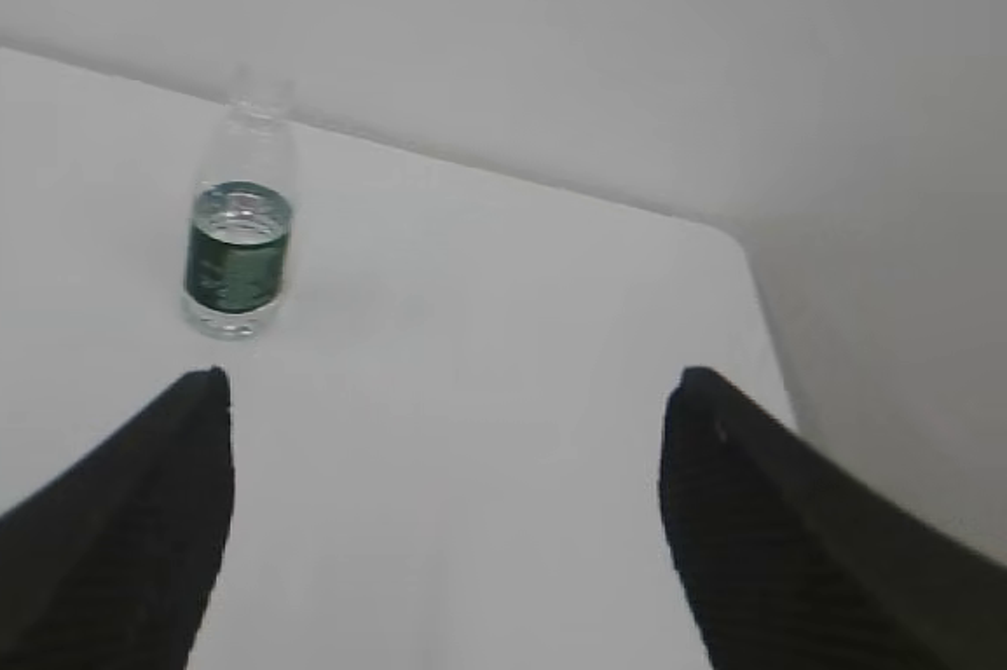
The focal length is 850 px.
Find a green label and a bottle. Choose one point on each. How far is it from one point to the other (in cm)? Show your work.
Green label: at (232, 278), depth ≈ 47.8 cm
Bottle: at (241, 225), depth ≈ 46.3 cm
Offset across the image ≈ 3.1 cm
Depth offset = 47.8 − 46.3 = 1.5 cm
Straight-line distance = √(offset across the image² + depth offset²) = √(3.1² + 1.5²) = 3.4 cm
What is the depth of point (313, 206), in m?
0.645
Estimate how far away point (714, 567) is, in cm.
10.2
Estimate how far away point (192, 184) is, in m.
0.630
